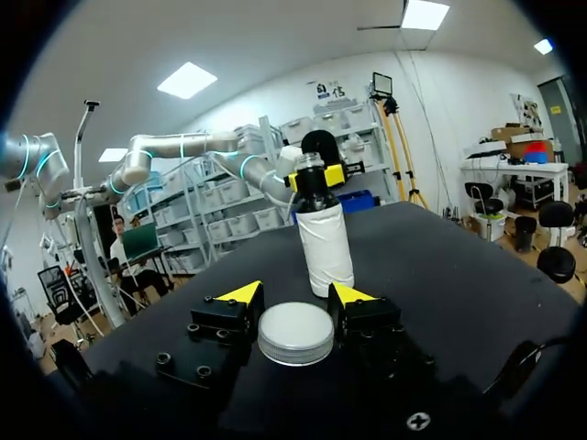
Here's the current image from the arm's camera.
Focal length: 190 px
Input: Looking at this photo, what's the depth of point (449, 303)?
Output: 14.8 centimetres
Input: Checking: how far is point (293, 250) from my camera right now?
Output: 53.5 centimetres
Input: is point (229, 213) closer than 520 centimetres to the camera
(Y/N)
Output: Y
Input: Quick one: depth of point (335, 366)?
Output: 13.3 centimetres
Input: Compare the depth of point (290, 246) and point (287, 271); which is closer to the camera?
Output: point (287, 271)
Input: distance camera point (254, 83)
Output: 233.5 centimetres
